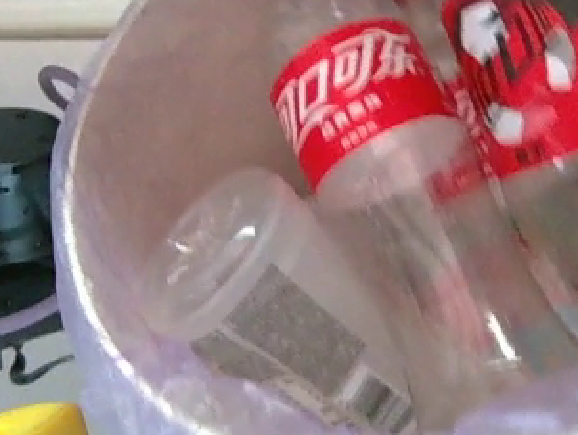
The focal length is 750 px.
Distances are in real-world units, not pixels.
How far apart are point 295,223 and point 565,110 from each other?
0.097 metres

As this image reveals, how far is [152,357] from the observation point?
228 mm

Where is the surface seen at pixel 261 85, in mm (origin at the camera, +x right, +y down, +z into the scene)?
(-13, -65, 370)

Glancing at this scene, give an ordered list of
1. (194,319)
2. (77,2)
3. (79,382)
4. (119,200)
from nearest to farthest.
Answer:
(194,319), (119,200), (79,382), (77,2)

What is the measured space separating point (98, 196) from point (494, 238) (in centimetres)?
14.2

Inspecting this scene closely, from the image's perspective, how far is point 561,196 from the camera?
23.4cm

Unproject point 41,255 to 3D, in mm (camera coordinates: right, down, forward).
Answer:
(-119, 18, 385)

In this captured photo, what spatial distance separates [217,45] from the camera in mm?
340

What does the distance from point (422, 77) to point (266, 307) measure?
9.6 centimetres

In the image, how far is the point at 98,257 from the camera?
0.259 meters

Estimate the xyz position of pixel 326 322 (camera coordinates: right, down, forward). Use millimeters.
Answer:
(13, 36, 260)

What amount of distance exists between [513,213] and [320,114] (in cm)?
7.6

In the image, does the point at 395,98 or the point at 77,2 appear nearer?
the point at 395,98

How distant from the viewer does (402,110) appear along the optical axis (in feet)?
0.833

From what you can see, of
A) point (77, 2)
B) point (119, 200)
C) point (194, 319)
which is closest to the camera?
point (194, 319)

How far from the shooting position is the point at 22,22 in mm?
878

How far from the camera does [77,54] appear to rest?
826mm

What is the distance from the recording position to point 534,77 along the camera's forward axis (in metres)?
0.226

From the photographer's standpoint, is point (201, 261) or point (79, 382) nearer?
point (201, 261)

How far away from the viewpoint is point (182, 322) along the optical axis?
24.7 centimetres

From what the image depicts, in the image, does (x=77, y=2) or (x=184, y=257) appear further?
(x=77, y=2)

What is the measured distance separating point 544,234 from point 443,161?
42 millimetres

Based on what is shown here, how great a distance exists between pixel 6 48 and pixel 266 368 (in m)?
0.738
